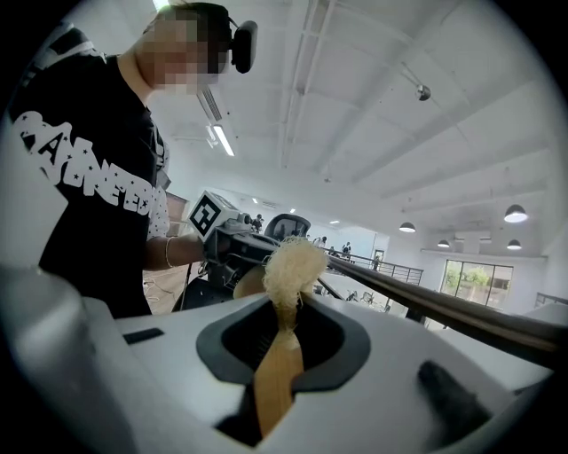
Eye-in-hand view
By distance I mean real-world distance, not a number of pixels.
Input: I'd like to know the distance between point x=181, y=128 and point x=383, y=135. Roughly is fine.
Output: 520 centimetres
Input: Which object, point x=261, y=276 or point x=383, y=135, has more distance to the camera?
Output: point x=383, y=135
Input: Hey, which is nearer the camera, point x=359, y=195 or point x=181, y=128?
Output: point x=181, y=128
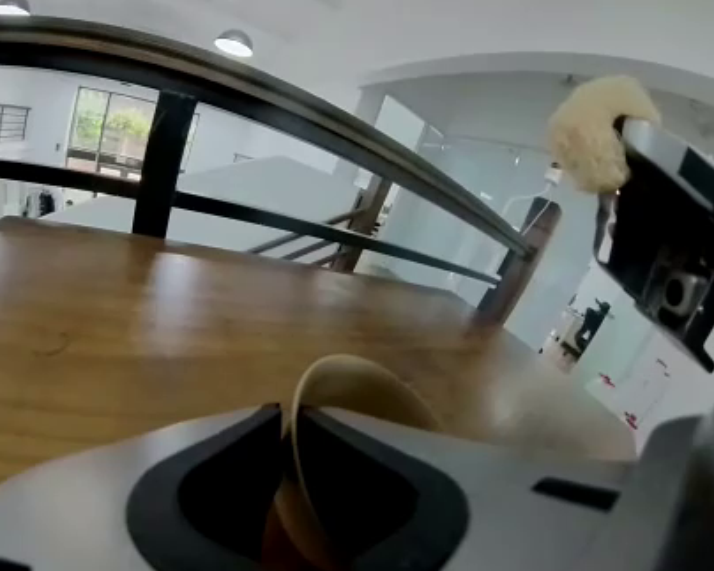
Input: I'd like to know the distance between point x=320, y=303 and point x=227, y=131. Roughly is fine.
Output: 711 centimetres
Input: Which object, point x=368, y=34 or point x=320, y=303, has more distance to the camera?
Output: point x=368, y=34
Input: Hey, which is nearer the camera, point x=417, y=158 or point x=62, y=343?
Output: point x=62, y=343
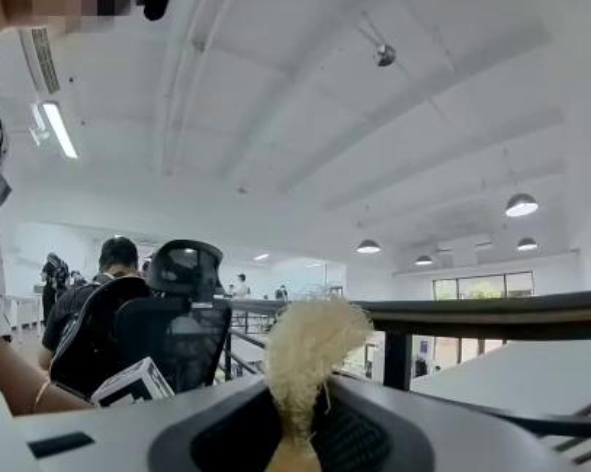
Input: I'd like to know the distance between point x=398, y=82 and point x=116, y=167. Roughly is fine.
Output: 511 centimetres
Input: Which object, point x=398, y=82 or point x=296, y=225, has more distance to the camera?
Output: point x=296, y=225
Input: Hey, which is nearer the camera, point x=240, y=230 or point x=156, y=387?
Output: point x=156, y=387
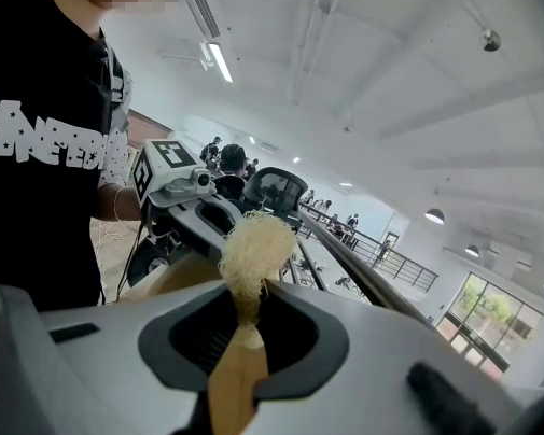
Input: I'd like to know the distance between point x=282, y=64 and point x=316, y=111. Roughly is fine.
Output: 166 centimetres
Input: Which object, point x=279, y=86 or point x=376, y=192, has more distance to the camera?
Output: point x=376, y=192
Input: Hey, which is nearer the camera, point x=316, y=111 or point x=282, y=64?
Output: point x=282, y=64
